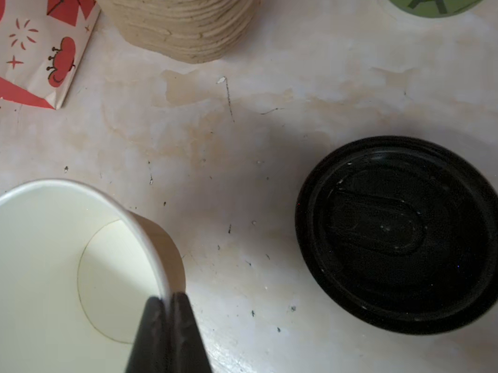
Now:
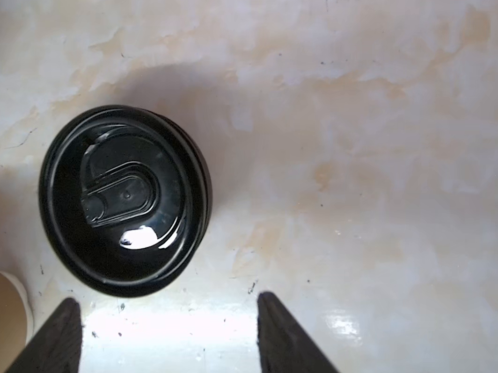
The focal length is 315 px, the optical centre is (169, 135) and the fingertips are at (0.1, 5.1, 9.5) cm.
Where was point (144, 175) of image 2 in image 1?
[417, 222]
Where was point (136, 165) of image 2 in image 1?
[409, 208]
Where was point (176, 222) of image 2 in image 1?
[422, 279]
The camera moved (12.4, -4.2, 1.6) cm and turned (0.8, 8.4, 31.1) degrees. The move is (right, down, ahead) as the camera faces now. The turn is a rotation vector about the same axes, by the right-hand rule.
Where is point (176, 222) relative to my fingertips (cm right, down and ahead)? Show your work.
Match in image 1: (422, 279)
Lens distortion: small
Corrected for the turn = (422, 279) rotated by (-0.8, -8.4, -31.1) degrees = (389, 144)
Disparity in x = 389 - 176 = 213 px
Pixels from centre = 389 - 169 = 220 px
Depth = (focal length * move right - pixels from centre * move ahead) / disparity = (315 * 12.4 - 220 * 1.6) / 213 = (3906 - 352) / 213 = 3554 / 213 = 16.7 cm
Right of the camera ~ 0.4 cm
Down from the camera ~ 4.3 cm
Offset = (right, down, depth) - fingertips = (0.4, 4.3, 16.7) - (0.1, 5.1, 9.5) = (0.3, -0.8, 7.2) cm
Between the fingers? no
